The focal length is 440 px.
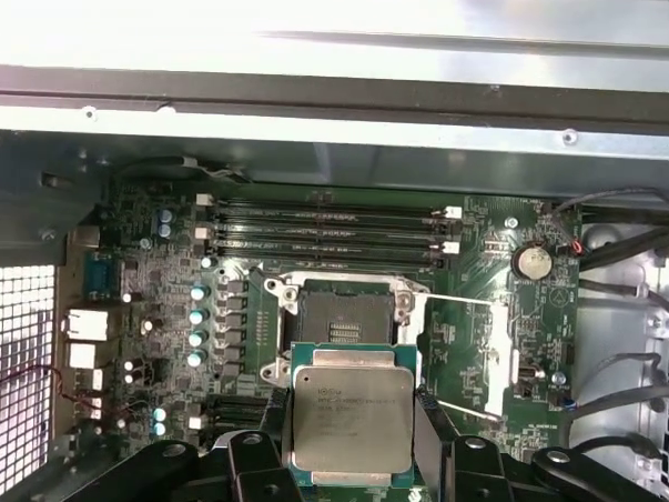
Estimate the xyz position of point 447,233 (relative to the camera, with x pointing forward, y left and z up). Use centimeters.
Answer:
(26.5, -6.8, 1.0)

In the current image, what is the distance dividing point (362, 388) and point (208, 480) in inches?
2.70

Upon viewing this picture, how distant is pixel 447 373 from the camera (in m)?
0.276

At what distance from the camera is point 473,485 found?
8.7 centimetres

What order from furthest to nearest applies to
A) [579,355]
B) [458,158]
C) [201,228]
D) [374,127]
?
[579,355] → [201,228] → [458,158] → [374,127]

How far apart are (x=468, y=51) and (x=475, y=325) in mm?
180

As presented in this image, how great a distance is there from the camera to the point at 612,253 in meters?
0.281

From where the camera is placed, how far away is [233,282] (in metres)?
0.272

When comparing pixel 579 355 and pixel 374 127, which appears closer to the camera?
pixel 374 127

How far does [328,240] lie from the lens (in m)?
0.276

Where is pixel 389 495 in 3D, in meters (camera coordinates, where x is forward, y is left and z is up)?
(0.277, -0.035, -0.156)

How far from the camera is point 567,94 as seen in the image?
0.407 feet

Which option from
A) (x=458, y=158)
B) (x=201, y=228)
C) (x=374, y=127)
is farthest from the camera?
(x=201, y=228)

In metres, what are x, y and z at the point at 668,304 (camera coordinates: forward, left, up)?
(0.274, -0.209, -0.034)

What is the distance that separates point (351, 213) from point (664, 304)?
0.674 feet

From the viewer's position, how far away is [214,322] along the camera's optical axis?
280 mm

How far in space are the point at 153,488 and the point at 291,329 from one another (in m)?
0.189

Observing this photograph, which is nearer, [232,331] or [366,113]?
[366,113]

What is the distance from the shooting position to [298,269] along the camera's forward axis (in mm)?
278

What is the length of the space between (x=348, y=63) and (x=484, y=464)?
265mm

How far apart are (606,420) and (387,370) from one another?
219 mm

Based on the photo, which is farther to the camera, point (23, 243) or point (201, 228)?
point (201, 228)

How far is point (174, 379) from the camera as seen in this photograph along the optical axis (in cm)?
28.0
